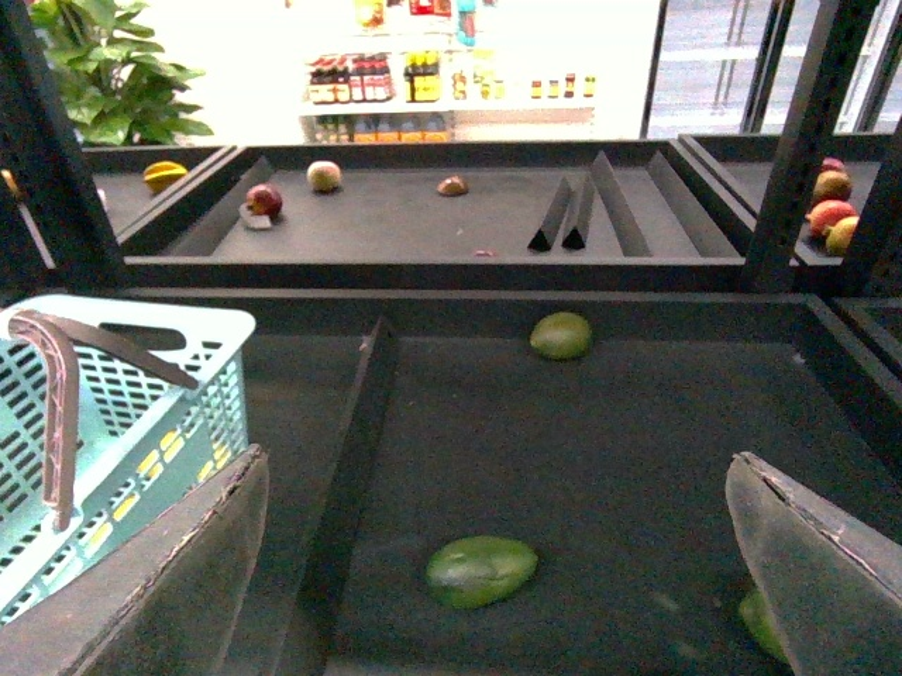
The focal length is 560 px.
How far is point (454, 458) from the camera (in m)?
0.666
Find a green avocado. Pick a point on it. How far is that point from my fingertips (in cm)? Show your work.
Where the fingertips would meet: at (495, 470), depth ≈ 10.0 cm
Green avocado: at (482, 572), depth ≈ 49.6 cm
Forward = object depth - fingertip depth = 49.6 - 10.0 = 39.6 cm
Right of the fingertips ≈ 2.0 cm
Down from the fingertips ≈ 18.0 cm
Total distance = √(forward² + right² + down²) = √(39.6² + 2.0² + 18.0²) = 43.5 cm
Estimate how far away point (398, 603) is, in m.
0.509
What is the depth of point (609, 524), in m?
0.574
